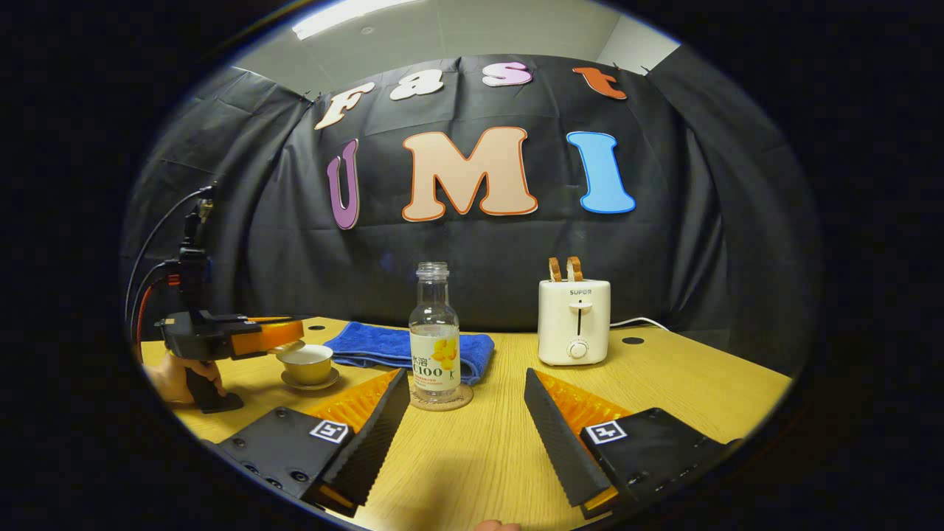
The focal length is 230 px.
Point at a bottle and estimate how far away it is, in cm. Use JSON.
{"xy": [434, 319], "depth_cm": 26.9}
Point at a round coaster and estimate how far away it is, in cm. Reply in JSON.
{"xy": [463, 397], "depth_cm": 27.8}
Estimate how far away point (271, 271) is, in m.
0.770
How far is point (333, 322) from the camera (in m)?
0.708
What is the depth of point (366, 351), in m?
0.377
